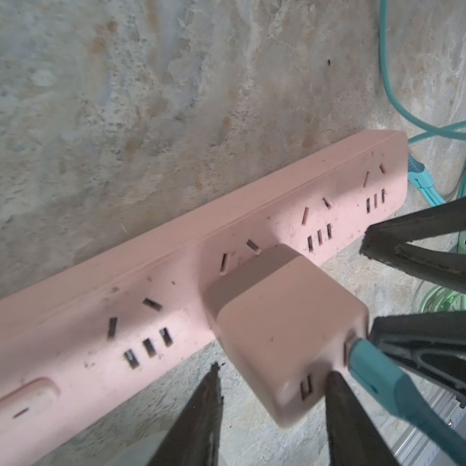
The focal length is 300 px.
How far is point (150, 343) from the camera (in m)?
0.104
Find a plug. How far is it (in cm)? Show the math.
Position in the image: (284, 317)
Edges: (245, 262), (328, 374)
Size in pixels = sqrt((328 - 245)**2 + (374 - 262)**2) = 139 px
True size ~ 4.7 cm
Distance from the camera = focal length * true size / size in pixels = 300 * 4.7 / 139 = 10.1 cm
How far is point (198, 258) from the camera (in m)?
0.107
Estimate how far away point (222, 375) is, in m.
0.165
